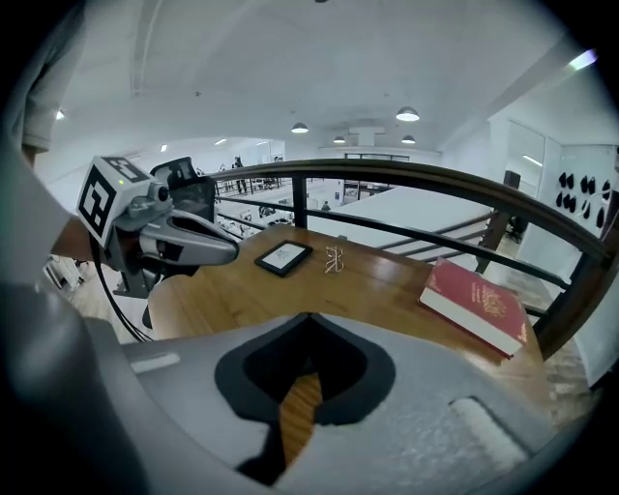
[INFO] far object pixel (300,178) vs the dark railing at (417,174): pixel (300,178)
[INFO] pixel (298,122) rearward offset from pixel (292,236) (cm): 332.5
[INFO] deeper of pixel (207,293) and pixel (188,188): pixel (188,188)
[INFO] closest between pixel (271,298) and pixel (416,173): pixel (271,298)
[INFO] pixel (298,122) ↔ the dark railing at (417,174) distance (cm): 512.5
